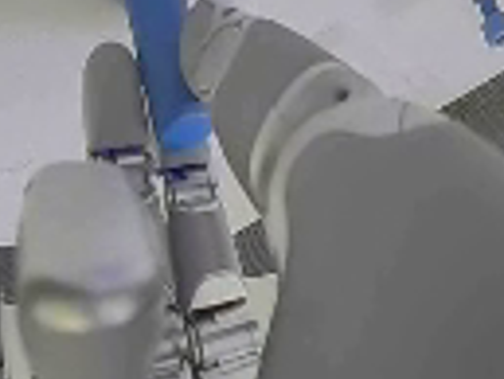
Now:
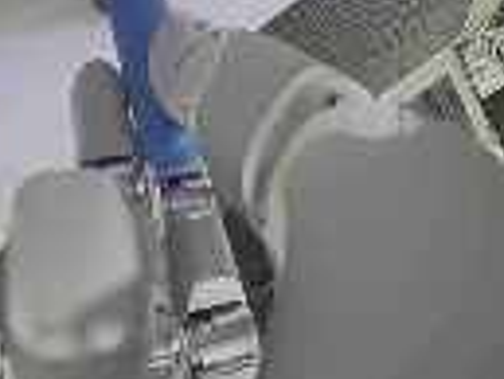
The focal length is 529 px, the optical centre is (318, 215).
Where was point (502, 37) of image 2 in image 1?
out of view
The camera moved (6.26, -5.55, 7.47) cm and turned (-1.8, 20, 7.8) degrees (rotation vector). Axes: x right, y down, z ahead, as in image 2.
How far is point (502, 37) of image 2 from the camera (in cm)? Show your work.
Match in image 1: out of view, so can't triangulate
Depth by eye ~ 283.5 cm
